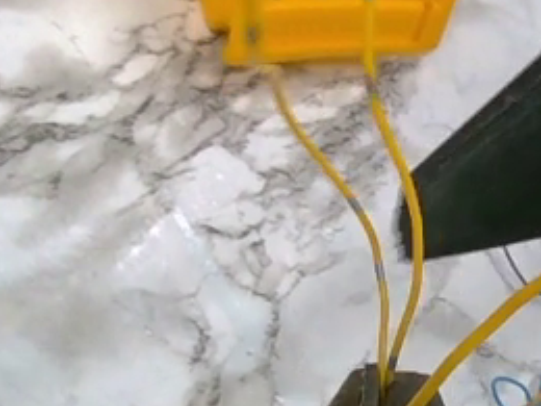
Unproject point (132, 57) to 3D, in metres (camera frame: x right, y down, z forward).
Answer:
(-0.056, -0.061, 0.370)

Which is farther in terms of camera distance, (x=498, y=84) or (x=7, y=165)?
(x=498, y=84)

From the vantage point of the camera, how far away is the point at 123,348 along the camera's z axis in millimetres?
324

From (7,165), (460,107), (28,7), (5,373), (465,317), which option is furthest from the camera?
(460,107)

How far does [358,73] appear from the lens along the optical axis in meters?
0.426

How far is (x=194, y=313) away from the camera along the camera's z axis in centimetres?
34.2

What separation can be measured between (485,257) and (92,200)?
0.665ft

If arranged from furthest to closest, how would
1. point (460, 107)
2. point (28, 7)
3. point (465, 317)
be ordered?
point (460, 107)
point (465, 317)
point (28, 7)

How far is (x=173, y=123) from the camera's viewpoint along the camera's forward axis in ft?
1.207

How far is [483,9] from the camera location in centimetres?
49.1

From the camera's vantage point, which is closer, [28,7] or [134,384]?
[134,384]

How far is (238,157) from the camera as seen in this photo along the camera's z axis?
377mm

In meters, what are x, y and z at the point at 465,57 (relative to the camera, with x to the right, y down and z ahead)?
(0.112, -0.084, 0.469)

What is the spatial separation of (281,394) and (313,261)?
6.4 cm

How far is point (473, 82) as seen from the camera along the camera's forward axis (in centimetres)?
46.5

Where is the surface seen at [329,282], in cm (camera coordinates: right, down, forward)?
(2.7, 3.6, 37.6)

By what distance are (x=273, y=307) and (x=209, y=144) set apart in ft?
0.251

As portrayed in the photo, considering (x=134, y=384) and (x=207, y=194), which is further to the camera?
(x=207, y=194)

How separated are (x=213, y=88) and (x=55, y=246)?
0.104 metres

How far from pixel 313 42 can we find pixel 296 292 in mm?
112

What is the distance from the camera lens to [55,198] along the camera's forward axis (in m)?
0.334

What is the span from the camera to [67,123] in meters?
0.347

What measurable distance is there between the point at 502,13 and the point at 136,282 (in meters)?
0.293
